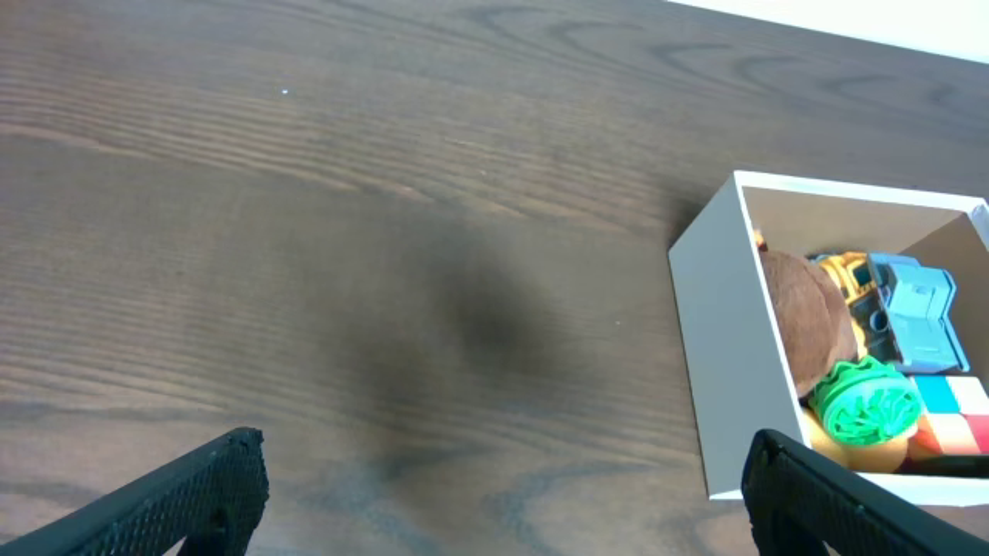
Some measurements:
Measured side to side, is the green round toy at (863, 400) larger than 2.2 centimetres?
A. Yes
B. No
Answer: A
